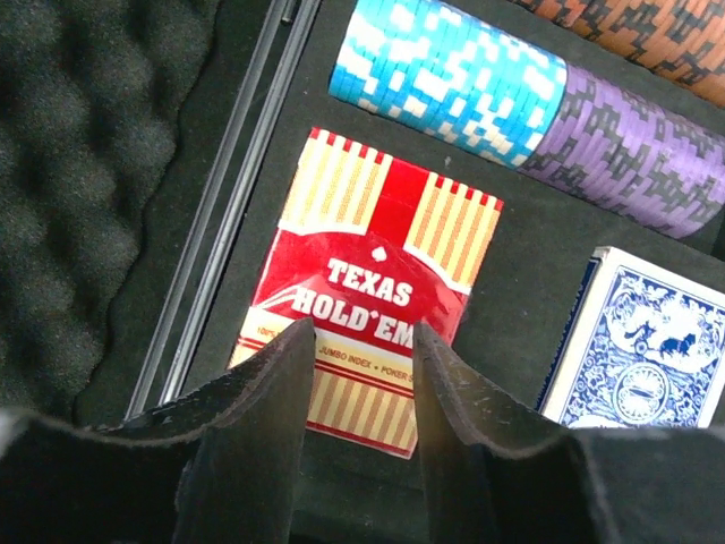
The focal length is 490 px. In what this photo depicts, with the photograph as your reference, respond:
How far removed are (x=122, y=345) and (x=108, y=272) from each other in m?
0.023

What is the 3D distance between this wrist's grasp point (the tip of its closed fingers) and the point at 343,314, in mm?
9

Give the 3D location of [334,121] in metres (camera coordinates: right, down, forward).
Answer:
(-0.009, -0.048, 0.157)

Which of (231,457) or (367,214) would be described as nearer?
(231,457)

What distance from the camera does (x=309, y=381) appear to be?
0.461ft

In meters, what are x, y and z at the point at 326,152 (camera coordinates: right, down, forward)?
(-0.011, -0.036, 0.149)

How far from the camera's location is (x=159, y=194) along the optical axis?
155 millimetres

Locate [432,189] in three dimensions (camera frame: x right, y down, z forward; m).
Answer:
(0.022, -0.026, 0.153)

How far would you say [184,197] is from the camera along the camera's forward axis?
0.497ft

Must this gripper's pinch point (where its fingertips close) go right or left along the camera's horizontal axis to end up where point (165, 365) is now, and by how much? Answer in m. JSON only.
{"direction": "left", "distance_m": 0.062}

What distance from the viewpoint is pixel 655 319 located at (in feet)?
0.552

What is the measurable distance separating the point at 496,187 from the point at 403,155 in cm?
3.4

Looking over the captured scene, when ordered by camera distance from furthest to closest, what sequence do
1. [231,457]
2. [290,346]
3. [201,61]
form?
[201,61], [290,346], [231,457]

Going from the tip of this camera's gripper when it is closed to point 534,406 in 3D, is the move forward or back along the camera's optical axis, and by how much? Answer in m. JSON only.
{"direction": "forward", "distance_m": 0.023}

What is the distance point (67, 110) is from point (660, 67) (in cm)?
18.8

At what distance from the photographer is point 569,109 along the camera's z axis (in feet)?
0.483

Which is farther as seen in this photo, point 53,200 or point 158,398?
point 158,398

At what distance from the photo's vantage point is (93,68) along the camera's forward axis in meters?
0.132

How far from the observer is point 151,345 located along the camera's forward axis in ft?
0.497

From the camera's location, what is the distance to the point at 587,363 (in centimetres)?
16.7

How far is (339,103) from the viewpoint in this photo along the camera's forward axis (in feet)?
0.516

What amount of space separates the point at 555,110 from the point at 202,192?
11.1 cm

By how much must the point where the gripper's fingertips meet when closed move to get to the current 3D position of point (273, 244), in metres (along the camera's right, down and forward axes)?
(-0.027, -0.027, 0.000)

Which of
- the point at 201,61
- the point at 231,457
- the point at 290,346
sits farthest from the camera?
the point at 201,61

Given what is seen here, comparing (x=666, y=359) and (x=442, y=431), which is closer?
(x=442, y=431)

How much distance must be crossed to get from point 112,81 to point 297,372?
0.309ft

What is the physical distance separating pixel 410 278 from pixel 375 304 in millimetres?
14
